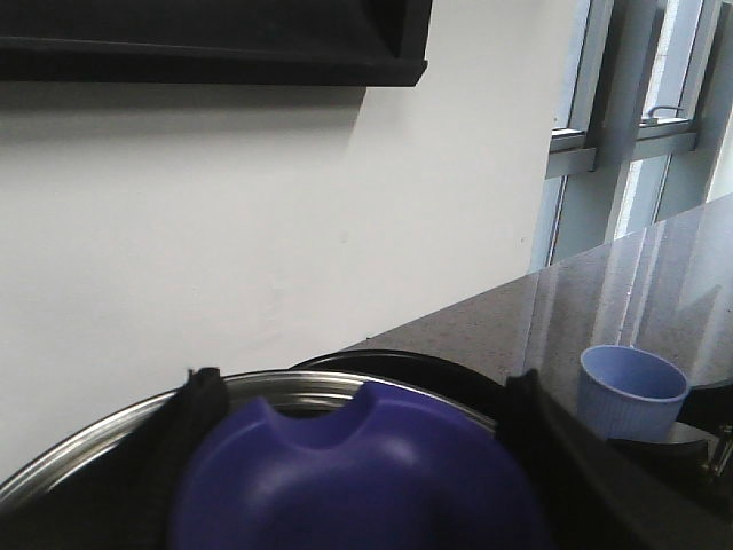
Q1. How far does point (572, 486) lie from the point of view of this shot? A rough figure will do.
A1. About 8 centimeters

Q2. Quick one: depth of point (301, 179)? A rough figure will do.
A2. About 53 centimeters

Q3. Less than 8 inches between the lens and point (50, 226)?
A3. Nope

